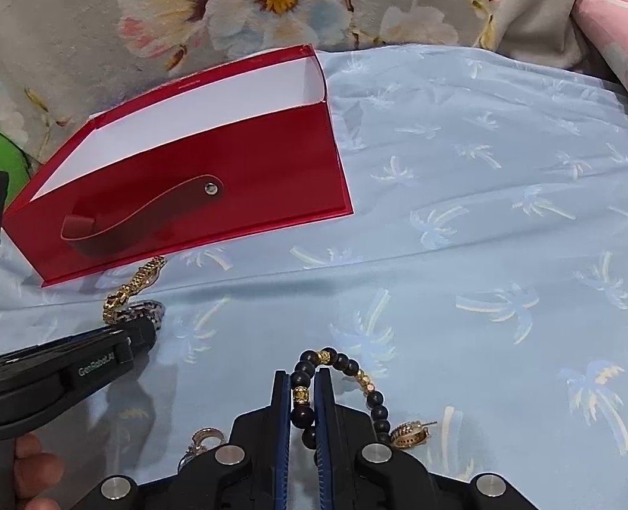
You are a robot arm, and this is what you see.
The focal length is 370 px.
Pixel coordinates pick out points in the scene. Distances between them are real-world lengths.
1. Find the distance between the spot at x=404, y=422 and the spot at x=596, y=249. No need to be exact. Reply in plain English.
About 18 cm apart.
2. Looking at this photo, is the spot at x=556, y=73 or the spot at x=609, y=383 farther from where the picture was taken? Reply in plain English.
The spot at x=556, y=73.
3. Checking: how far is the spot at x=472, y=175 from my camera right now? No need to be exact. Reply in plain English.
Approximately 29 cm.
4. Is the spot at x=596, y=249 set back farther from the camera than the spot at x=404, y=422? Yes or no?
yes
5. How far is the spot at x=472, y=175 located from the spot at x=296, y=501? No need to be exact. Reply in plain English.
My estimate is 28 cm.
6. Work out how far the spot at x=296, y=501 is from the camera's viewpoint. No need to be exact. Reply in plain English.
Close to 13 cm.
